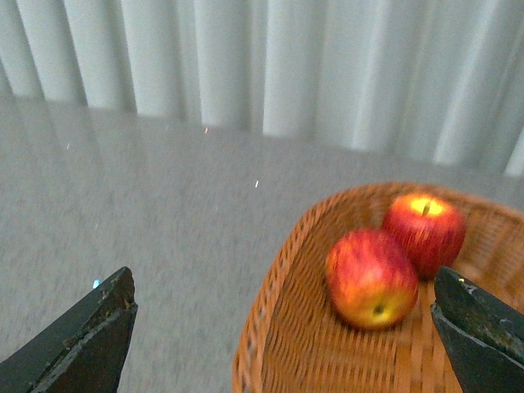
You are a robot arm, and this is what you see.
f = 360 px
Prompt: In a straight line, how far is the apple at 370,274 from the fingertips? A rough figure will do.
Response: 18 centimeters

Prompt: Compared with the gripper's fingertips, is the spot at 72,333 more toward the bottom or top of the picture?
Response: bottom

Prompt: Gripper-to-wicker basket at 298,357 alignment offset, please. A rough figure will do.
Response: 3 centimeters to the right and 17 centimeters down

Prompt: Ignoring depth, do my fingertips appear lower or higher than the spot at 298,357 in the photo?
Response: higher

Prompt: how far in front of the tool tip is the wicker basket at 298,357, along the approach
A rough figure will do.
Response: 9 centimeters

